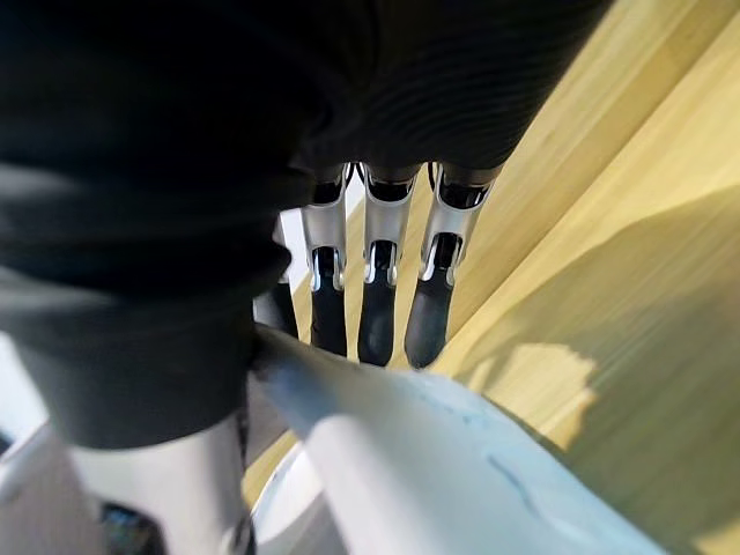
[INFO] range to the spot at pixel 345,132: 6.2 cm
[INFO] range to the spot at pixel 467,132: 7.0 cm
[INFO] the spot at pixel 309,215 z distance from camera: 12.5 cm
